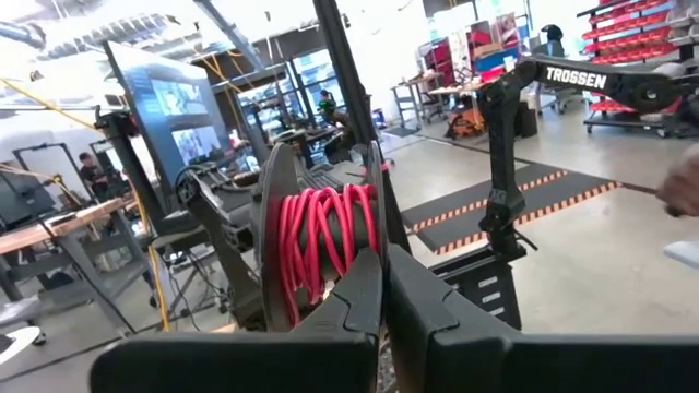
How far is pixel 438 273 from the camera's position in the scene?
2.814 feet

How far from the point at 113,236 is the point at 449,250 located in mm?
2959

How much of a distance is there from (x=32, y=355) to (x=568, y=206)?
453.5cm

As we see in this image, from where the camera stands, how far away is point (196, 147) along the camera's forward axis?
1.239m

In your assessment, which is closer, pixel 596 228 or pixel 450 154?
pixel 596 228

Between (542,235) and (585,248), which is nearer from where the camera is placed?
(585,248)

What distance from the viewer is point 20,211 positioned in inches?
127.80

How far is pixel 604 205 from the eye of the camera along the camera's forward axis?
2352 mm

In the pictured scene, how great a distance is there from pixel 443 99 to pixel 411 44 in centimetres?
105.8

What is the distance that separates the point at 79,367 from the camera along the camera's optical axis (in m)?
2.647

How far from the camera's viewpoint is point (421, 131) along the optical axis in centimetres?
616.1

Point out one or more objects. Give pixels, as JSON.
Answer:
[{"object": "small clear-flanged spool", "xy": [329, 246]}]

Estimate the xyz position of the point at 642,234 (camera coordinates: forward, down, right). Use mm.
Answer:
(1940, 189, 1612)

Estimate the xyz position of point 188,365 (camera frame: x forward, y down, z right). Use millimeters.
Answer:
(35, 16, -16)

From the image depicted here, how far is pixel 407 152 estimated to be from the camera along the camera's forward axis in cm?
551.6

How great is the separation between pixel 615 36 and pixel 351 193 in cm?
417.7

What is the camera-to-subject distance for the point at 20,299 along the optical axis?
316.4 cm
